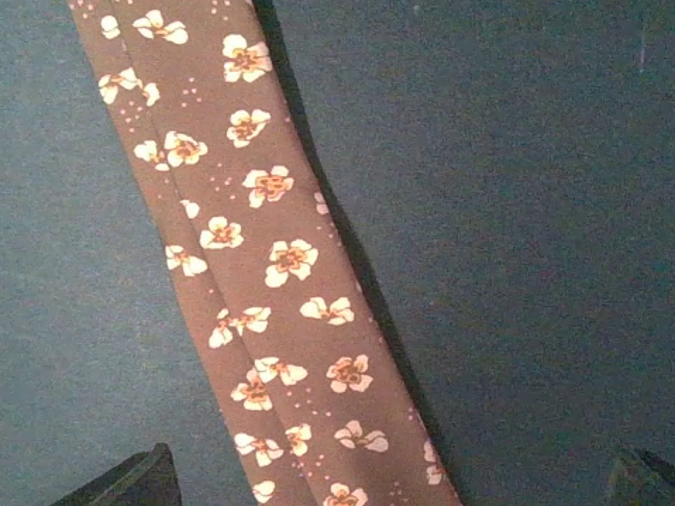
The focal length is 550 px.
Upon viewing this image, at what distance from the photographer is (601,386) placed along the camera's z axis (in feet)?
0.44

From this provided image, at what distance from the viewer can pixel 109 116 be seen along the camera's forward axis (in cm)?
15.3

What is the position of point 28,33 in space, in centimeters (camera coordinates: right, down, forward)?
(-8.2, -5.9, 15.6)

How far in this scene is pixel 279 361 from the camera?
0.14 m

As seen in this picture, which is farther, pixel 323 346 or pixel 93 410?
pixel 93 410

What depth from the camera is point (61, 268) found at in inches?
6.15

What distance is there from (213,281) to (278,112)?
45 mm

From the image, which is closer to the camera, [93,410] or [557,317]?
[557,317]

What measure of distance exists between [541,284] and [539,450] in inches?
1.71

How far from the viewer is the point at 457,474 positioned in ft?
0.46

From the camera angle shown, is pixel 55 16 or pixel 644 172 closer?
pixel 644 172

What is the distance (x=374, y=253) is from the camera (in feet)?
0.47

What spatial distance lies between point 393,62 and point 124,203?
3.16 inches

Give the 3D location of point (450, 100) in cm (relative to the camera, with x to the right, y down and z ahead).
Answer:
(2.8, -3.8, 13.9)

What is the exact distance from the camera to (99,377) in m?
0.15

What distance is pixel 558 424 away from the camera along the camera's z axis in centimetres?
13.6

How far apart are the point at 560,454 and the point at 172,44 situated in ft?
0.47

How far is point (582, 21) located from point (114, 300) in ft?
0.46

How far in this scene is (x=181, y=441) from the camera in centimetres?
15.2

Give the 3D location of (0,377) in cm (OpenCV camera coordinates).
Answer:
(-9.5, 3.5, 16.0)

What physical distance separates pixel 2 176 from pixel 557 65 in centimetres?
15.0
